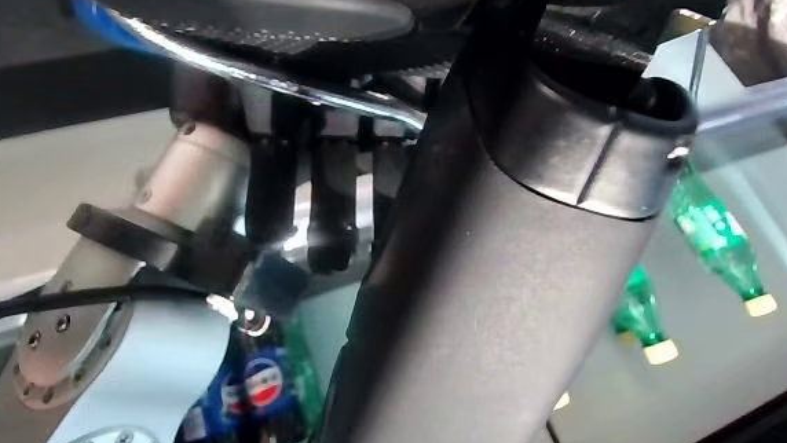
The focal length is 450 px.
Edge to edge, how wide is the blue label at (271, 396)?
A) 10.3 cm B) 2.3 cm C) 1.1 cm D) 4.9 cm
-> D)
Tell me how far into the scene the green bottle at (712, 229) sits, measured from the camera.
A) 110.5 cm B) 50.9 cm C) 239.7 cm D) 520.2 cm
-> B)
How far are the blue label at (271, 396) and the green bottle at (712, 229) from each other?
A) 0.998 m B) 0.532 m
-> B)
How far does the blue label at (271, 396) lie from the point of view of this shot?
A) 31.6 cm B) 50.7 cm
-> B)
